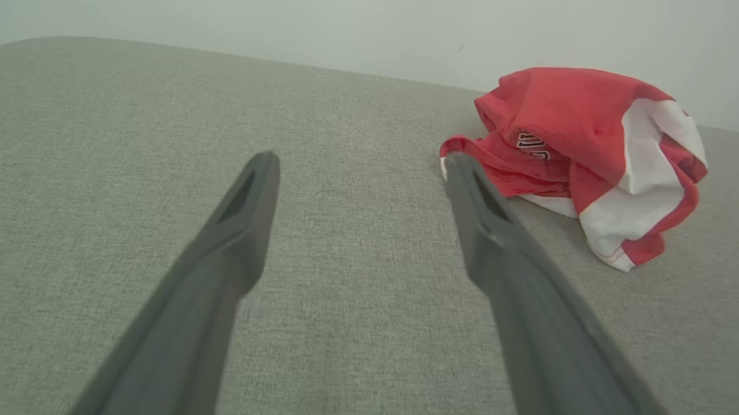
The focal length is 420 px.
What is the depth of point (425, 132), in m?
0.363
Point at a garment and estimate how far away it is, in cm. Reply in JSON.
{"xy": [591, 150], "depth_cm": 24.5}
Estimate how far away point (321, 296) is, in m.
0.214
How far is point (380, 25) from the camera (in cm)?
64.1
